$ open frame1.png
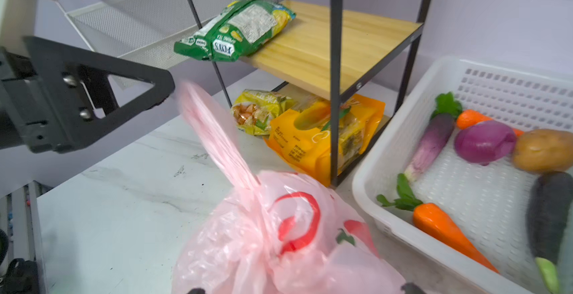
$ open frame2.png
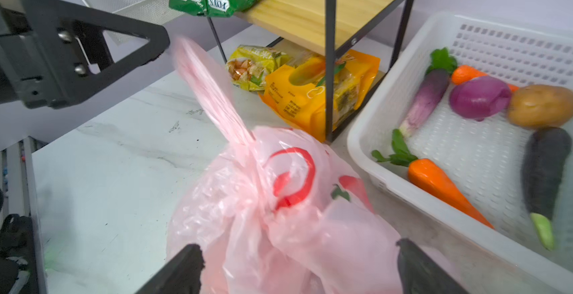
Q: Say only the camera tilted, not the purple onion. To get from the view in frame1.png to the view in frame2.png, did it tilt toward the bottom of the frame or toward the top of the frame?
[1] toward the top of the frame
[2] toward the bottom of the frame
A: [2]
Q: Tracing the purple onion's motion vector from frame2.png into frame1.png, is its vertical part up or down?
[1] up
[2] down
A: [2]
